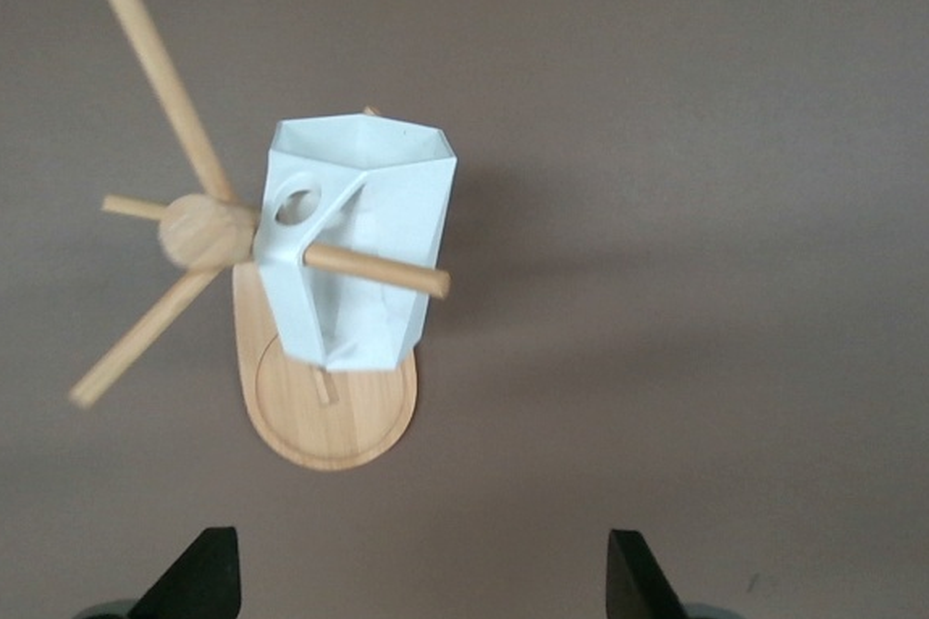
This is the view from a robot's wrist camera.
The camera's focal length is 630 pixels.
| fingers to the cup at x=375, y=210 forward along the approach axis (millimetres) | 80 |
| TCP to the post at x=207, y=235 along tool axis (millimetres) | 48 |
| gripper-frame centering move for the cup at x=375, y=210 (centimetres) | left 2.2, up 10.0 |
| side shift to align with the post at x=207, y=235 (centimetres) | left 7.3 |
